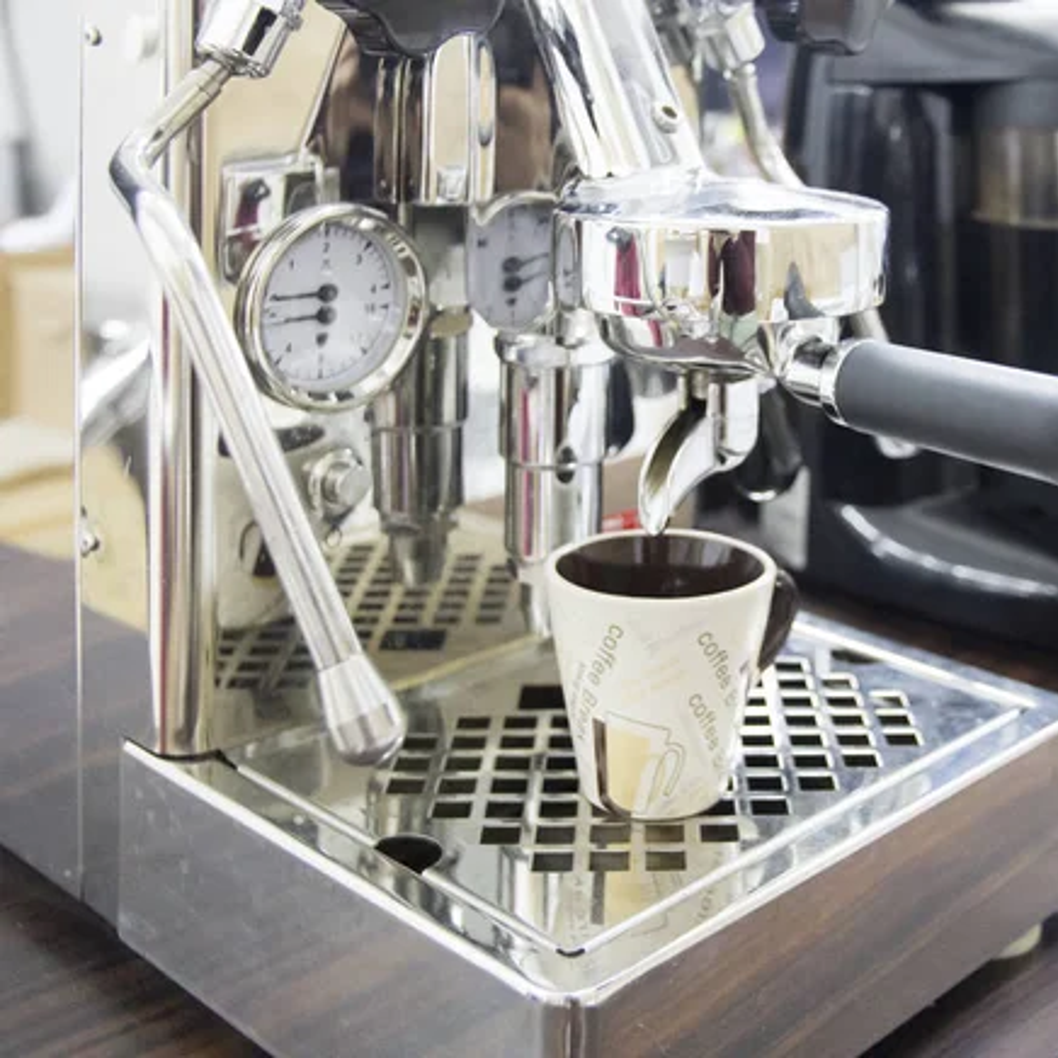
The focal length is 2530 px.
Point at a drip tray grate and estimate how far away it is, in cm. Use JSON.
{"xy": [600, 857], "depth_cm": 61.4}
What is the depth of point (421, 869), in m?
0.61
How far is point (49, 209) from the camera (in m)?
0.66
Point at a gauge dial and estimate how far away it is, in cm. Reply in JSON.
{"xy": [331, 306], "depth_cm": 65.2}
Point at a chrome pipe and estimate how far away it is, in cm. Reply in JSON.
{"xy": [248, 428], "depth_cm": 56.7}
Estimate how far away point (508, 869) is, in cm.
60.7
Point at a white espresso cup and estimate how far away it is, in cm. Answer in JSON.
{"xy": [663, 661], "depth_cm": 61.0}
